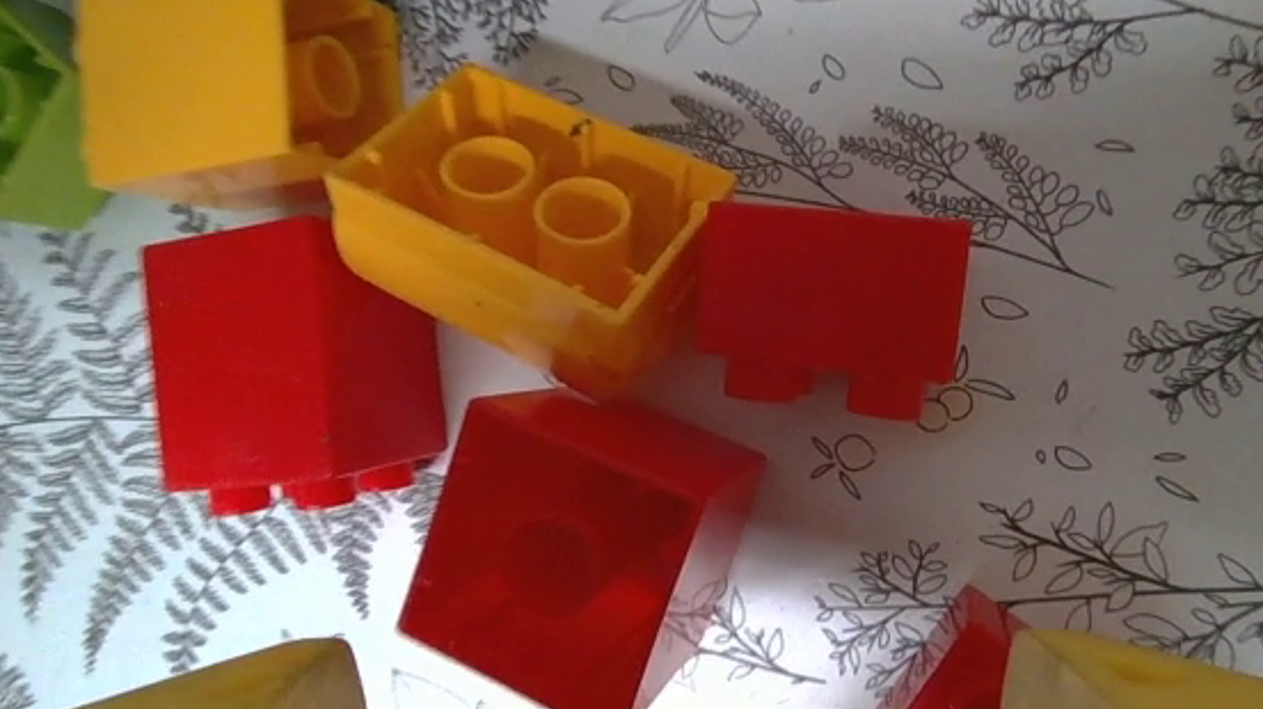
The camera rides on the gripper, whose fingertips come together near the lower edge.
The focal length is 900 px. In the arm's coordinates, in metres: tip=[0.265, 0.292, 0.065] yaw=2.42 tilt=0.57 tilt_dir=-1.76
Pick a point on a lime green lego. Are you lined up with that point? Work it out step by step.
Lime green lego: pixel (8, 97)
Spot straight below the gripper: (777, 574)
Gap right in the picture: about -0.137 m
Gap up in the picture: about 0.085 m
Picture right, in the arm's axes = (cos(yaw), sin(yaw)) = (cos(2.42), sin(2.42)) = (-0.751, 0.661)
Picture up, in the arm's axes = (-sin(yaw), cos(yaw)) = (-0.661, -0.751)
Move = gap right * picture right + gap up * picture up = -0.137 * (-0.751, 0.661) + 0.085 * (-0.661, -0.751) = (0.047, -0.154) m
New position = tip + move = (0.265, 0.292) + (0.047, -0.154) = (0.312, 0.138) m
Length of the move = sqrt(0.047^2 + (-0.154)^2) = 0.161 m
Lined up (within 0.02 m)? 0.161 >= 0.02, so no
